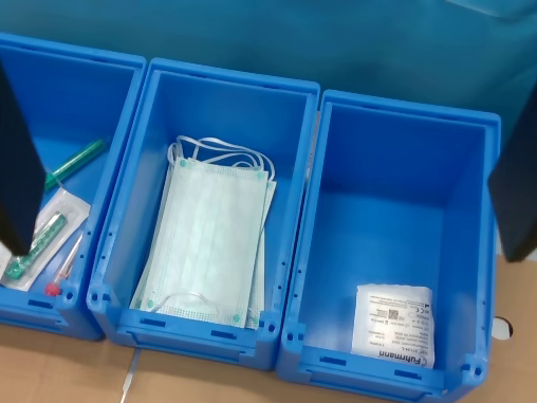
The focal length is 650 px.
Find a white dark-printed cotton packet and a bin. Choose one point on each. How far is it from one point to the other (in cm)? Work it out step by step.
White dark-printed cotton packet: pixel (390, 321), depth ≈ 57.4 cm
Bin: pixel (394, 244), depth ≈ 63.9 cm
Difference across the image ≈ 7.0 cm
Depth difference = 63.9 - 57.4 = 6.5 cm
Straight-line distance = sqrt(difference across the image^2 + depth difference^2) = sqrt(7.0^2 + 6.5^2) = 9.6 cm
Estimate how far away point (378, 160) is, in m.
0.617
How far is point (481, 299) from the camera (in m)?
0.483
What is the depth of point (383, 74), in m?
0.651
